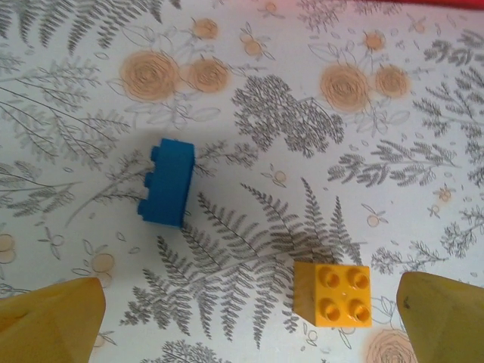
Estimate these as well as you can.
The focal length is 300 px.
Suppose the image is cut in two down the middle and only the right piece is saved. Is the yellow block at (x=333, y=293) in the saved piece?

yes

Splitting the picture with one vertical line so the yellow block at (x=333, y=293) and the blue block at (x=168, y=181) land on different sides, which side gets the blue block at (x=168, y=181): right or left?

left

